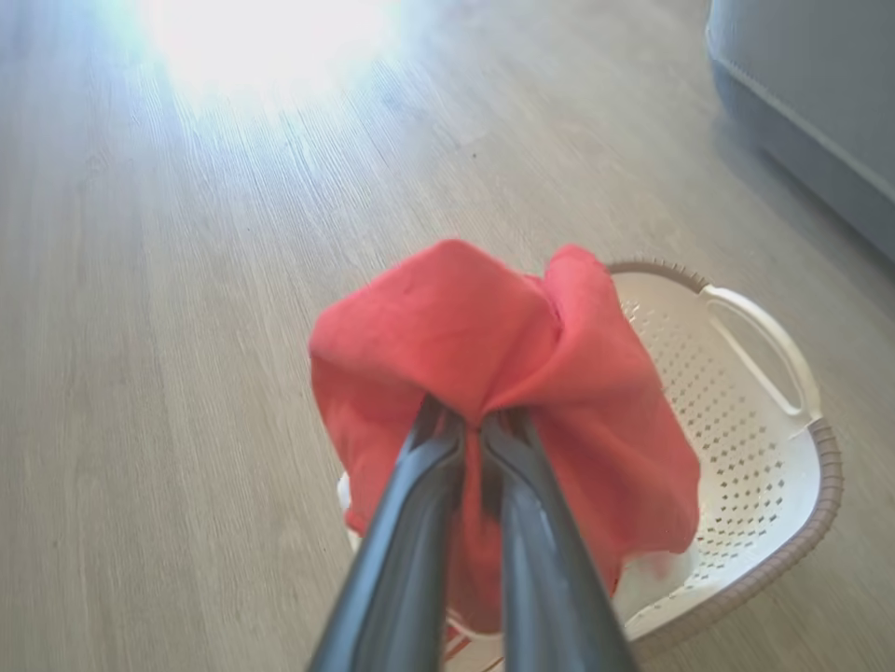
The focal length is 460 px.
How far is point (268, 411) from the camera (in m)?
0.525
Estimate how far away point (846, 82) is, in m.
0.391
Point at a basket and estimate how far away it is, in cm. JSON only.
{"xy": [745, 404], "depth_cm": 34.2}
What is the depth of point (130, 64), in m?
0.927
